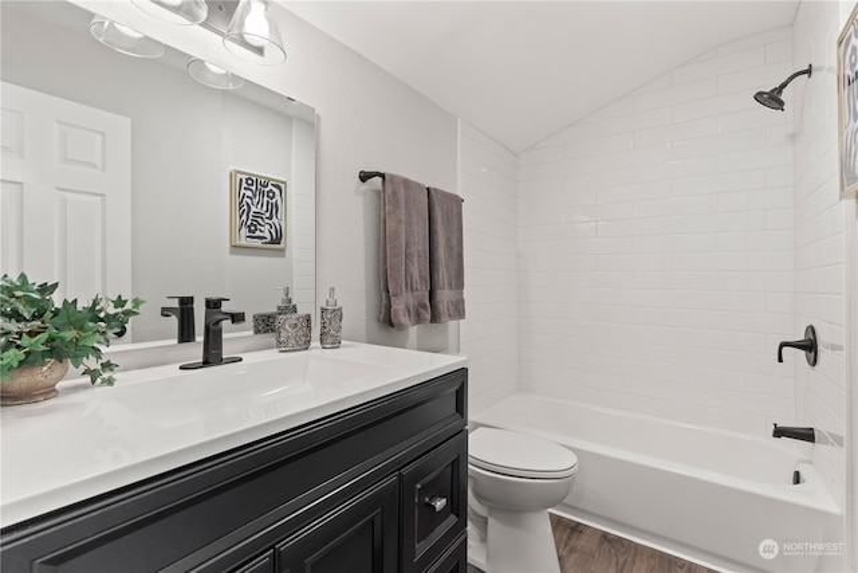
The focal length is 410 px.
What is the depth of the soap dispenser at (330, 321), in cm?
139.7
